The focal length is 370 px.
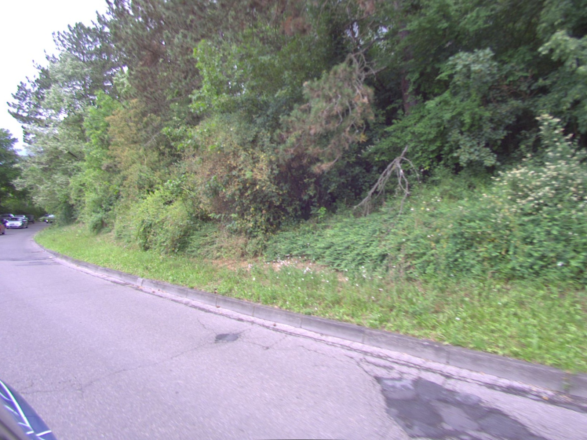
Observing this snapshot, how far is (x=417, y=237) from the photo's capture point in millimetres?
5963

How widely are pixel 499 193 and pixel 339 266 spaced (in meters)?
2.90

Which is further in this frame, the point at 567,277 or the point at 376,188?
the point at 376,188

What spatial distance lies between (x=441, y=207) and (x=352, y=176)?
124 inches

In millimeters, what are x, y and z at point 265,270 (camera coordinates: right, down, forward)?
(-572, 994, 7511)

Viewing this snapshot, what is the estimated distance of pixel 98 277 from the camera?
10.7 m

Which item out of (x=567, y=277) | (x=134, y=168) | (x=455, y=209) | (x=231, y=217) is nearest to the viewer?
(x=567, y=277)

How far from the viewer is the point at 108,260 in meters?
12.2

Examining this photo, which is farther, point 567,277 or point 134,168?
point 134,168

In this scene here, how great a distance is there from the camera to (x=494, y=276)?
16.4 ft

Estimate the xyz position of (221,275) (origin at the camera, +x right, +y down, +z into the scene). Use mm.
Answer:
(-1489, 1115, 7623)

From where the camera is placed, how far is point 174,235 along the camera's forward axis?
32.8 feet

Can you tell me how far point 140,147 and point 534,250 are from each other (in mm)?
16552

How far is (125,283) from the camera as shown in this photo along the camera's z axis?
9018 mm

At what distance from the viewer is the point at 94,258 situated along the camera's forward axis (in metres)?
13.0

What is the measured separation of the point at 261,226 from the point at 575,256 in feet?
20.7

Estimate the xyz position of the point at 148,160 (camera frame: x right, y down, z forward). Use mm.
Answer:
(-6083, -2421, 15561)

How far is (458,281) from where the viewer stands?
512cm

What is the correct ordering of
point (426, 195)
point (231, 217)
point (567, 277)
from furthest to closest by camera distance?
point (231, 217) > point (426, 195) > point (567, 277)

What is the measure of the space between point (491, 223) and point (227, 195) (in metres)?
5.38

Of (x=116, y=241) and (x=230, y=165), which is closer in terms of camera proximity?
(x=230, y=165)

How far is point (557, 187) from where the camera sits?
4.91 m

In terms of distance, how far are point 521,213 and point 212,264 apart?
21.6 feet
